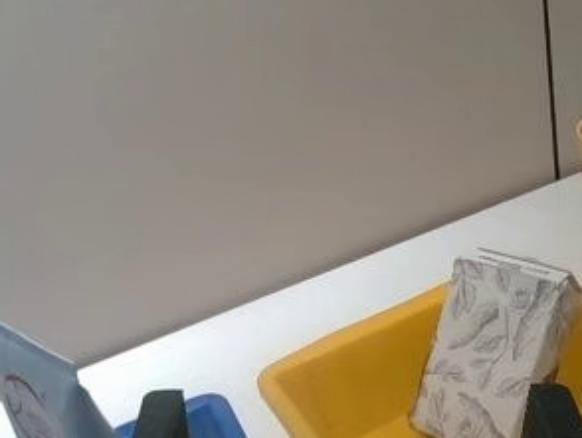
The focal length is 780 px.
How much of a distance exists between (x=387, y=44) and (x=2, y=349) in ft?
1.223

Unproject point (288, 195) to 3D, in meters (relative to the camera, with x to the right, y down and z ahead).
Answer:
(-0.002, -0.016, 0.591)

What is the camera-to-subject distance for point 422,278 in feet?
1.942

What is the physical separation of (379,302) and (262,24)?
0.688 feet

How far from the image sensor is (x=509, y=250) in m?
0.599

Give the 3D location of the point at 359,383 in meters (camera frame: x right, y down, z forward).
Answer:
(0.037, 0.090, 0.418)

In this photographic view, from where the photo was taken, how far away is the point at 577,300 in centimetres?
37.1

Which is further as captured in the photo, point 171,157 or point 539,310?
point 171,157

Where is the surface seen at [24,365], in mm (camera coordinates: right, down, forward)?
(-98, 54, 286)

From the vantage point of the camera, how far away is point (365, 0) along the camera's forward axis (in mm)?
554

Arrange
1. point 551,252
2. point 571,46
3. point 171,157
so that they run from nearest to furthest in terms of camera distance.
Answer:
point 171,157
point 551,252
point 571,46

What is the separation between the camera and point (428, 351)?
39.7cm

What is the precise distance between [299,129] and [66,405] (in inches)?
13.34

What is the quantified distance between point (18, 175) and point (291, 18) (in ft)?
0.670

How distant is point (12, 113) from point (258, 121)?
0.526 feet

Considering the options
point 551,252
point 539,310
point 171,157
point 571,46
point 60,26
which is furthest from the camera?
point 571,46

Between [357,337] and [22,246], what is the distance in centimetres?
24.4

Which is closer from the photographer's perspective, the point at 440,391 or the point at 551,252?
the point at 440,391

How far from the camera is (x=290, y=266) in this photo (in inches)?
24.28

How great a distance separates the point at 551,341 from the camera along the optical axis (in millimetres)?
362

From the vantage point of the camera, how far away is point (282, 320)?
0.576 meters

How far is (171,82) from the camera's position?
523 mm

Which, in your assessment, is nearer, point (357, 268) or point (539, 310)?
point (539, 310)
